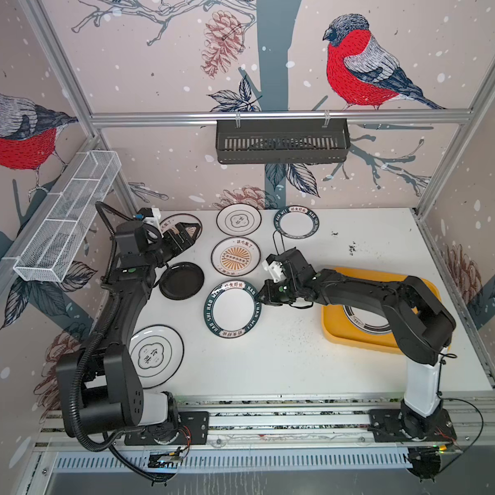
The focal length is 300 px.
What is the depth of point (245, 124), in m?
0.937
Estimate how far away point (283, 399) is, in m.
0.808
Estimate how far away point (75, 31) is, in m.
0.778
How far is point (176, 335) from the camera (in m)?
0.886
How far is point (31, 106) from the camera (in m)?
0.739
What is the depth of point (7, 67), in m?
0.679
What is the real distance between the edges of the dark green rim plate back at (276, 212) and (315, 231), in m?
0.177
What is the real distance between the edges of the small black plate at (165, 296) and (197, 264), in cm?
14.7
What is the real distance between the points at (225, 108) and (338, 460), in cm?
100.9
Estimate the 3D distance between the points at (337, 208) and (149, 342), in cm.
85.0
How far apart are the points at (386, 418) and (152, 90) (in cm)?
110.5
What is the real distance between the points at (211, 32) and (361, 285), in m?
0.752
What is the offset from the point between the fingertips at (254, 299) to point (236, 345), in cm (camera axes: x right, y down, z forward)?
-5.1, 13.0, -2.5
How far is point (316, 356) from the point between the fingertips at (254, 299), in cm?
23.9
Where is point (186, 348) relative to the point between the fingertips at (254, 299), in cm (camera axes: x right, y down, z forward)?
-19.8, 13.7, -2.5
